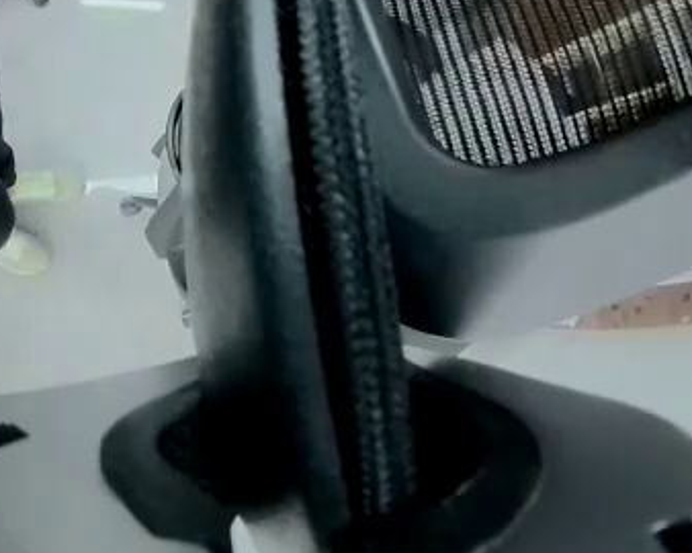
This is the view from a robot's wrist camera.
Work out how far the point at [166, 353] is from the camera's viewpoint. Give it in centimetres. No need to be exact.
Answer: That's 92cm.
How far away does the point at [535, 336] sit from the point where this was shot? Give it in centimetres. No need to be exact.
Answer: Maybe 161cm.
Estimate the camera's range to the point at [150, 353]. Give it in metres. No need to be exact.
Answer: I'd estimate 0.88m.
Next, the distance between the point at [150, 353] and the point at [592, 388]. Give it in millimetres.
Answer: The distance is about 1567mm.
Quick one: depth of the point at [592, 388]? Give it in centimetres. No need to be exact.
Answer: It's 105cm away.
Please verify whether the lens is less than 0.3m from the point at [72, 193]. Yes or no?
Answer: No.
